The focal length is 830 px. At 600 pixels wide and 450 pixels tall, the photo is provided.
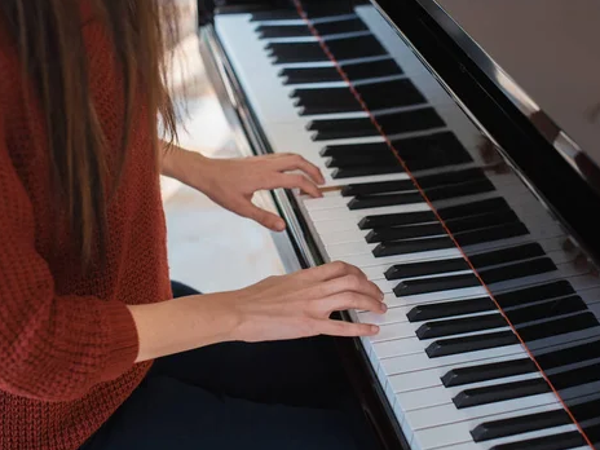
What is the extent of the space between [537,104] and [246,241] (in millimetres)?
1505

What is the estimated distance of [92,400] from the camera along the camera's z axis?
1115 millimetres

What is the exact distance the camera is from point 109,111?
39.6 inches

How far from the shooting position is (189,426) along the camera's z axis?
3.78 feet

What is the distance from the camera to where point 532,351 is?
3.44 feet

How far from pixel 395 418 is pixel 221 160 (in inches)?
22.9

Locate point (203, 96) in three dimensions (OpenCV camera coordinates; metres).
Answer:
(-0.34, -0.46, 2.99)

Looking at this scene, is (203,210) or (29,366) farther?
(203,210)

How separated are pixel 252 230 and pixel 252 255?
0.35ft

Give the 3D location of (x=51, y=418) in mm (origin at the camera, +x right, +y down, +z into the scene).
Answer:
(-319, 248, 1069)

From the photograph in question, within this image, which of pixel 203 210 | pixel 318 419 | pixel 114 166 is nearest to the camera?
pixel 114 166

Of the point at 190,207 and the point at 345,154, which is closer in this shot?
the point at 345,154

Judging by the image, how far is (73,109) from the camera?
869 millimetres

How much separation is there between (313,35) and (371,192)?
1.40ft

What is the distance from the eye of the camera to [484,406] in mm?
1008

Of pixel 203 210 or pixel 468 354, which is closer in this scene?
pixel 468 354

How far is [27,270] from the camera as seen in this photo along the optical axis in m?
0.88

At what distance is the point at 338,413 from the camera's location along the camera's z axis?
1.22 metres

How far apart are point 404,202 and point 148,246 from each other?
40cm

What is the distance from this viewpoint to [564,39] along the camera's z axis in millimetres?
1122

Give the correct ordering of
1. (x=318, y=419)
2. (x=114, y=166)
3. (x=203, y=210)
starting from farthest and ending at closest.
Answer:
(x=203, y=210), (x=318, y=419), (x=114, y=166)

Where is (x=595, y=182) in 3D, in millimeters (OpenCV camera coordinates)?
(318, -45, 887)

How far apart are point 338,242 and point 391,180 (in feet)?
0.51
